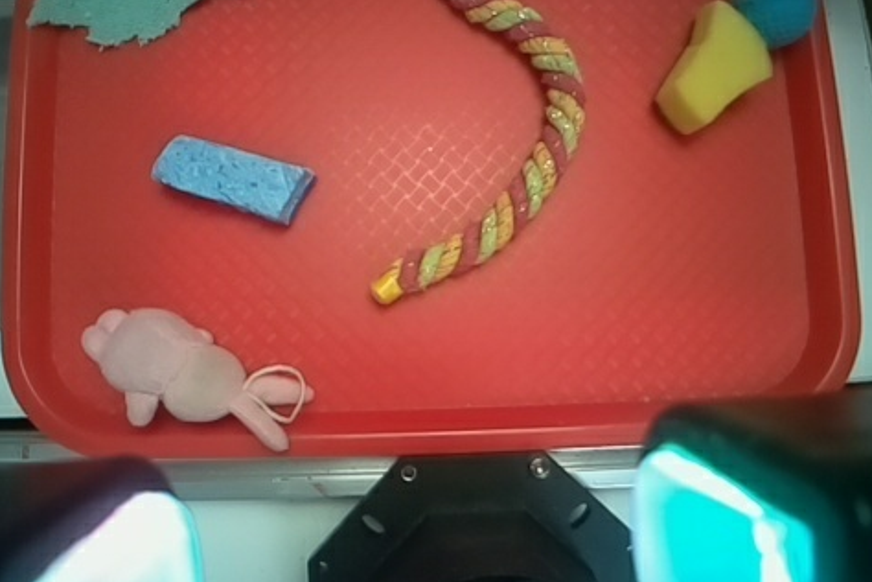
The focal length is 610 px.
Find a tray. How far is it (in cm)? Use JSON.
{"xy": [674, 293], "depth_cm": 28.9}
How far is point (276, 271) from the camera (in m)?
0.29
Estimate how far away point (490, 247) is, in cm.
27.8
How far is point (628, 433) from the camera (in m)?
0.27
